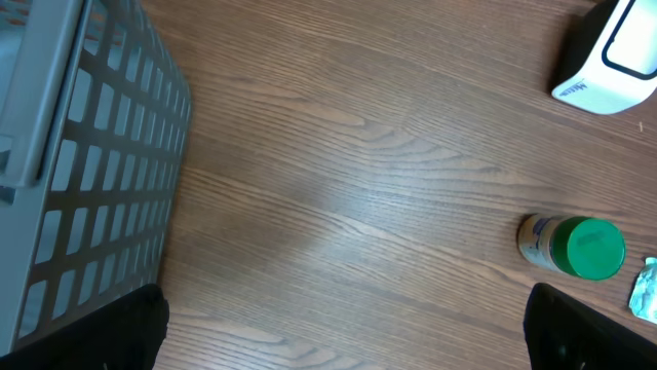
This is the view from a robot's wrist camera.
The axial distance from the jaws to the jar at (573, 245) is 8in.
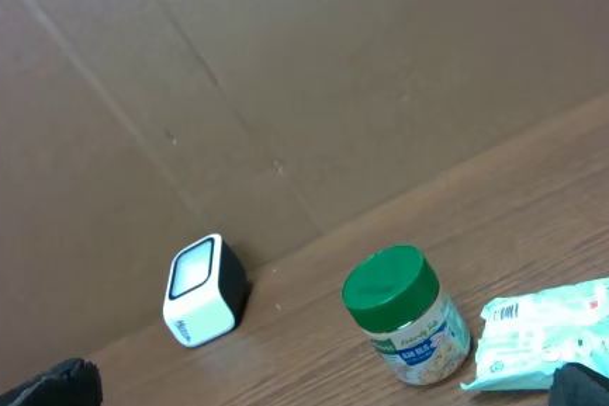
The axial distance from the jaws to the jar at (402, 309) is 7in.
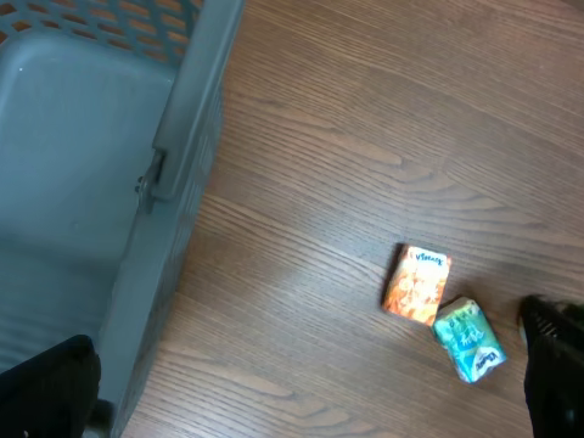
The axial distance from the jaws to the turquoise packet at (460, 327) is 10in.
